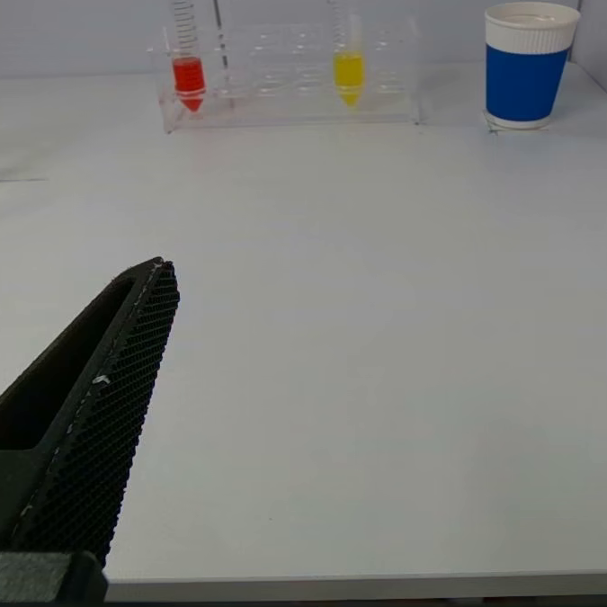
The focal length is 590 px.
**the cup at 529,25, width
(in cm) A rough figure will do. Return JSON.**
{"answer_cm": 6}

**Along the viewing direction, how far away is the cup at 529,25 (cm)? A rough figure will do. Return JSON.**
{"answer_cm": 46}

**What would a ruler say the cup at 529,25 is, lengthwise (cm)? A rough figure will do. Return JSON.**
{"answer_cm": 11}

